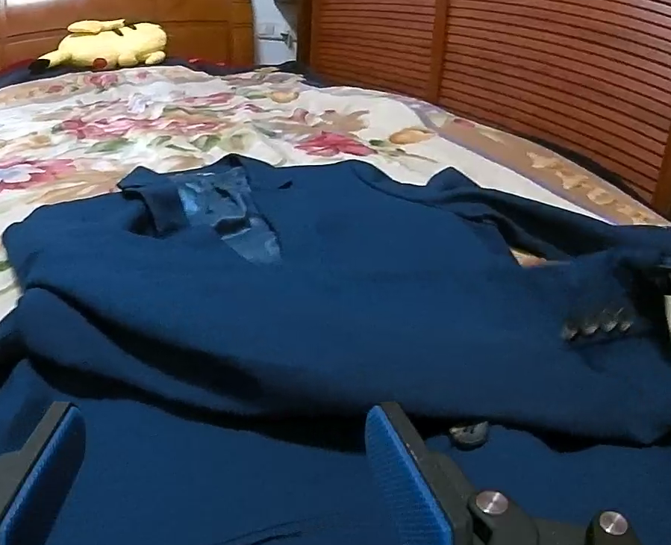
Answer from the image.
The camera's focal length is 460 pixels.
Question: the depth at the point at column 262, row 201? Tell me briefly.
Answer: The point at column 262, row 201 lies at roughly 47.4 centimeters from the camera.

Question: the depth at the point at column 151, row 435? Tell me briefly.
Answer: The point at column 151, row 435 lies at roughly 19.5 centimeters from the camera.

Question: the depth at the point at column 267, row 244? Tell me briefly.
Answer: The point at column 267, row 244 lies at roughly 40.1 centimeters from the camera.

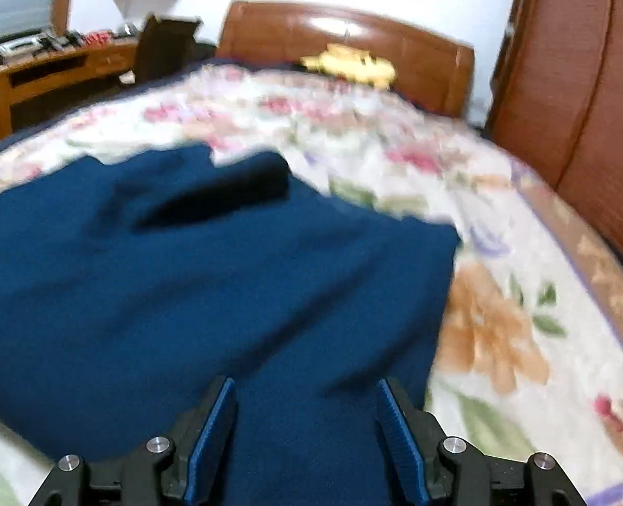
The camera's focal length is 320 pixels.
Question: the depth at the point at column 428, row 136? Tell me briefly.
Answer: The point at column 428, row 136 lies at roughly 85.6 centimeters from the camera.

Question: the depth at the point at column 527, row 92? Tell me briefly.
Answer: The point at column 527, row 92 lies at roughly 99.3 centimeters from the camera.

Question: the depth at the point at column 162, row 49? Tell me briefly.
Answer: The point at column 162, row 49 lies at roughly 110.7 centimeters from the camera.

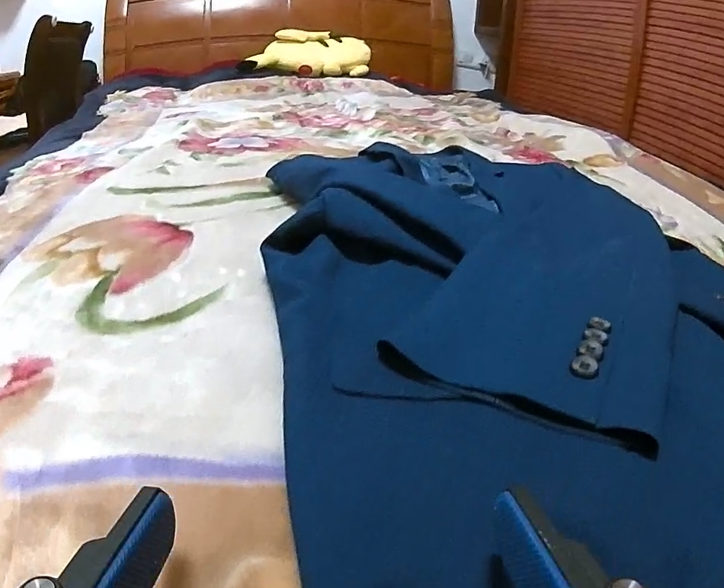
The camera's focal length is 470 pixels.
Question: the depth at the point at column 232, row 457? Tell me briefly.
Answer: The point at column 232, row 457 lies at roughly 15.9 centimeters from the camera.

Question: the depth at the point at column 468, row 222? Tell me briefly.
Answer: The point at column 468, row 222 lies at roughly 32.4 centimeters from the camera.

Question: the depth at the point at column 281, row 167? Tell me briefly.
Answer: The point at column 281, row 167 lies at roughly 47.3 centimeters from the camera.

